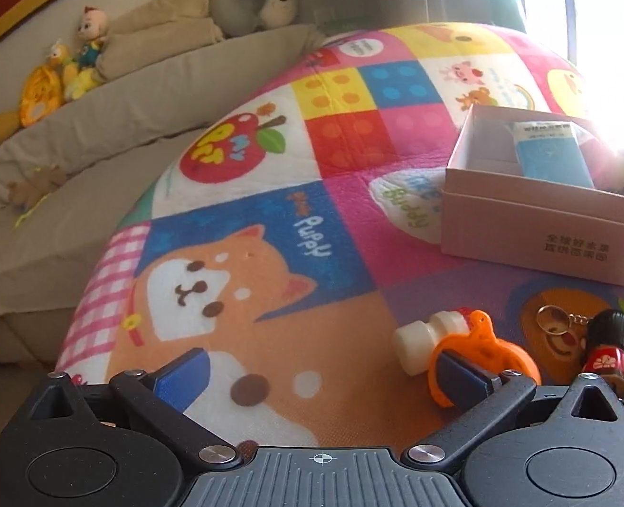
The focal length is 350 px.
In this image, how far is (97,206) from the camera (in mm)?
743

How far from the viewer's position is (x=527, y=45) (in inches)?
19.10

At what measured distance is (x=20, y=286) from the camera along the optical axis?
0.681 m

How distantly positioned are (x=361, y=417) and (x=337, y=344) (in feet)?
0.168

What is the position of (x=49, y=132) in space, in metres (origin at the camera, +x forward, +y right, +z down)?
(1.054, -1.033, -0.483)

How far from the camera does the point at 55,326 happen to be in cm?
76.6

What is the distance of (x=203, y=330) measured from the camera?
9.12 inches

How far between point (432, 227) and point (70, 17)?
163.0 cm

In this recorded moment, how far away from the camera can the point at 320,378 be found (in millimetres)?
186

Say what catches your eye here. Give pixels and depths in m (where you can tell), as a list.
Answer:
- orange pumpkin [480, 354]
- box [557, 236]: 0.192 m
- beige sofa [82, 142]: 1.083 m
- doll keychain [609, 345]: 0.126 m
- white bottle [415, 345]: 0.162 m
- colourful mat [273, 245]: 0.302 m

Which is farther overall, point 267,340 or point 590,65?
point 590,65

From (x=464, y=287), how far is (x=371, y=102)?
31.4 cm

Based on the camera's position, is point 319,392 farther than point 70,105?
No

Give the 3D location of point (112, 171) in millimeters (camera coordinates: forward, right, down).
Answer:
(948, -614, -256)

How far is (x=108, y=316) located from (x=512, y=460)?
29.5 cm

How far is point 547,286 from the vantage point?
7.95 inches

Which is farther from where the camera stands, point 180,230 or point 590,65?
point 590,65

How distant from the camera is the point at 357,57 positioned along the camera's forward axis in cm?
48.5
